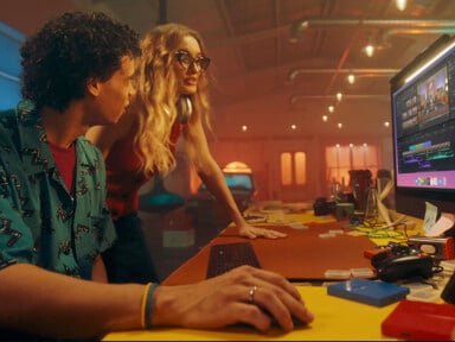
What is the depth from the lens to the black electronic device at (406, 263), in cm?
73.5
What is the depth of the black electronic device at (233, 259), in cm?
101.7
